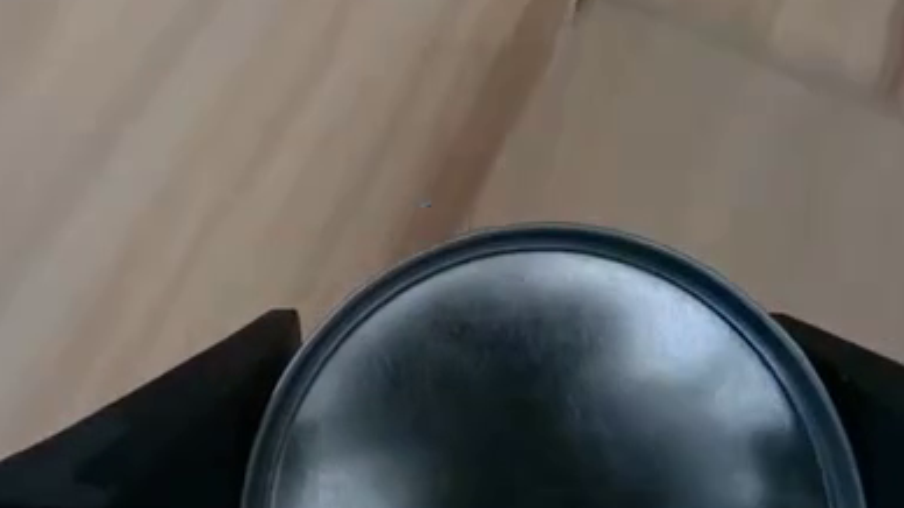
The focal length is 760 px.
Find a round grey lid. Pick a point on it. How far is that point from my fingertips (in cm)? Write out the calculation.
Where the fingertips would meet: pixel (544, 356), depth: about 11.0 cm
Round grey lid: pixel (553, 457), depth: about 8.1 cm
Forward = object depth - fingertip depth = 8.1 - 11.0 = -2.9 cm
Right of the fingertips: about -0.2 cm
Down from the fingertips: about 0.6 cm
Straight-line distance = sqrt(forward^2 + right^2 + down^2) = sqrt((-2.9)^2 + (-0.2)^2 + 0.6^2) = 3.0 cm
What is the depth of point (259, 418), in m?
0.085
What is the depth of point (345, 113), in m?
0.290
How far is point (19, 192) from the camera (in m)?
0.282
